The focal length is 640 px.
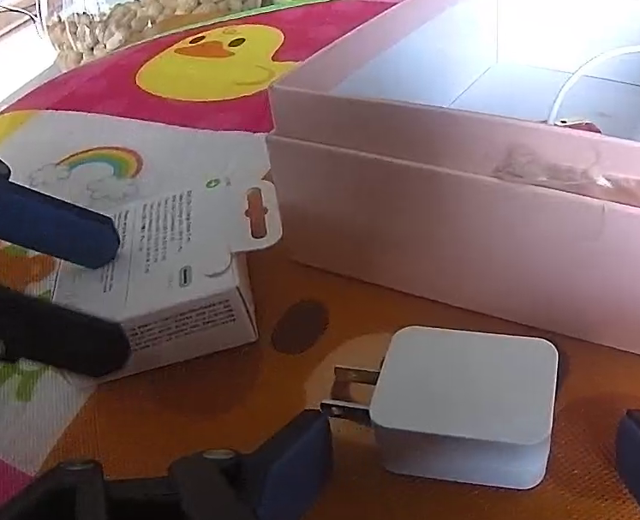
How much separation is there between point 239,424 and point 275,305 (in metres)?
0.049

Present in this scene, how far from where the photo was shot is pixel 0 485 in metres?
0.173

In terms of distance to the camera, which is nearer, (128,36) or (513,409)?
(513,409)

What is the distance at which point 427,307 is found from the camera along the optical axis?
0.662ft

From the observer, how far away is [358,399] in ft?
0.585

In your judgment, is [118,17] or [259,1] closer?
[118,17]

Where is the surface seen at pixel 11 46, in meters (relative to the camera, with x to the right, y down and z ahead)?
(-1.127, -0.729, 1.983)

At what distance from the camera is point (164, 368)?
0.661ft

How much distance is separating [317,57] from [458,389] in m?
0.123

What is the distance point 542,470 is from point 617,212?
0.067m

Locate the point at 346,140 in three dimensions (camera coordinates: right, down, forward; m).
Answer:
(0.007, -0.035, 0.186)

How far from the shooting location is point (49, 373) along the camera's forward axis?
209mm

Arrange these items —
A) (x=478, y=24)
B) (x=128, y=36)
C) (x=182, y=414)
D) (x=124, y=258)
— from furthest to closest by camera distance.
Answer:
(x=128, y=36), (x=478, y=24), (x=124, y=258), (x=182, y=414)

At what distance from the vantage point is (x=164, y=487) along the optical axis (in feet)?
0.288

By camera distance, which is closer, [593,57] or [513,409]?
[513,409]

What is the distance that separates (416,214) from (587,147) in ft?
0.187

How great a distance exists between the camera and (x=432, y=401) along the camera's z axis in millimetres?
143

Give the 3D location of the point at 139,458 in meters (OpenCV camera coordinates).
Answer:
(-0.055, 0.056, 0.175)

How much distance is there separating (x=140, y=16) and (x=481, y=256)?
1.888 ft

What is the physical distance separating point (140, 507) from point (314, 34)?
0.397 metres

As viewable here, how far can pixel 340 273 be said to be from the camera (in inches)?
8.69

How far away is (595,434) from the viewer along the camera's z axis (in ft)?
0.498

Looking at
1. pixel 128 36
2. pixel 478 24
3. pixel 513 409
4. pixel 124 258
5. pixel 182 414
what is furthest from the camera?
pixel 128 36
